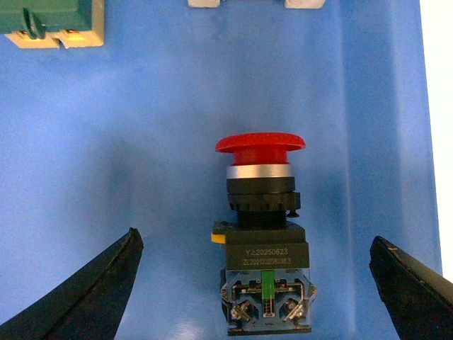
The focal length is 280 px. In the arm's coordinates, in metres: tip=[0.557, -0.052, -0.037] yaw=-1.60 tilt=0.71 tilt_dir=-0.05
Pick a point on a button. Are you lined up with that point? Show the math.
Button: pixel (260, 234)
Where the gripper would land, going straight down: (249, 233)
Gap right in the image ≈ 0.005 m
Gap up in the image ≈ 0.000 m
Image right, in the arm's axes = (cos(yaw), sin(yaw)) = (cos(-1.60), sin(-1.60)) = (-0.029, -1.000)
Image up, in the arm's axes = (-sin(yaw), cos(yaw)) = (1.000, -0.029)
Move = gap right * image right + gap up * image up = 0.005 * (-0.029, -1.000) + 0.000 * (1.000, -0.029) = (0.000, -0.005) m
Target = tip + move = (0.557, -0.052) + (0.000, -0.005) = (0.557, -0.057) m
Length of the move = sqrt(0.000^2 + (-0.005)^2) = 0.005 m
Lined up (within 0.02 m)? 0.005 < 0.02, so yes
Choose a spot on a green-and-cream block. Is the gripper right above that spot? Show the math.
Green-and-cream block: pixel (49, 21)
Where the gripper would land, going straight down: (249, 233)
Gap right in the image ≈ -0.088 m
Gap up in the image ≈ 0.089 m
Image right, in the arm's axes = (cos(yaw), sin(yaw)) = (cos(-1.60), sin(-1.60)) = (-0.029, -1.000)
Image up, in the arm's axes = (-sin(yaw), cos(yaw)) = (1.000, -0.029)
Move = gap right * image right + gap up * image up = -0.088 * (-0.029, -1.000) + 0.089 * (1.000, -0.029) = (0.092, 0.085) m
Target = tip + move = (0.557, -0.052) + (0.092, 0.085) = (0.649, 0.033) m
Length of the move = sqrt(0.092^2 + 0.085^2) = 0.125 m
Lined up (within 0.02 m)? 0.125 >= 0.02, so no
